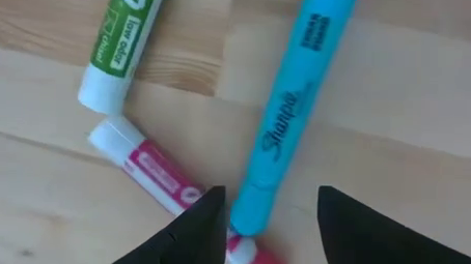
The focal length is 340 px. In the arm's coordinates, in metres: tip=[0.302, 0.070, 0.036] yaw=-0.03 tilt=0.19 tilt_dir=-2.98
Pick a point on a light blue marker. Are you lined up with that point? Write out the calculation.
Light blue marker: at (291, 106)
Spot straight below the gripper: (276, 169)
Gap right in the image ≈ 0.003 m
Gap up in the image ≈ 0.024 m
Image right, in the arm's axes = (cos(yaw), sin(yaw)) = (cos(-0.03), sin(-0.03)) = (1.000, -0.030)
Image up, in the arm's axes = (-sin(yaw), cos(yaw)) = (0.030, 1.000)
Move = gap right * image right + gap up * image up = 0.003 * (1.000, -0.030) + 0.024 * (0.030, 1.000) = (0.004, 0.024) m
Goal = tip + move = (0.302, 0.070) + (0.004, 0.024) = (0.306, 0.094) m
Distance to move = sqrt(0.004^2 + 0.024^2) = 0.024 m
Lined up (within 0.02 m)? 0.024 >= 0.02, so no
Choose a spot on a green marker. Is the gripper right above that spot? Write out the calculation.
Green marker: at (127, 24)
Spot straight below the gripper: (276, 169)
Gap right in the image ≈ -0.056 m
Gap up in the image ≈ 0.050 m
Image right, in the arm's axes = (cos(yaw), sin(yaw)) = (cos(-0.03), sin(-0.03)) = (1.000, -0.030)
Image up, in the arm's axes = (-sin(yaw), cos(yaw)) = (0.030, 1.000)
Move = gap right * image right + gap up * image up = -0.056 * (1.000, -0.030) + 0.050 * (0.030, 1.000) = (-0.054, 0.052) m
Goal = tip + move = (0.302, 0.070) + (-0.054, 0.052) = (0.248, 0.122) m
Distance to move = sqrt((-0.054)^2 + 0.052^2) = 0.075 m
Lined up (within 0.02 m)? 0.075 >= 0.02, so no
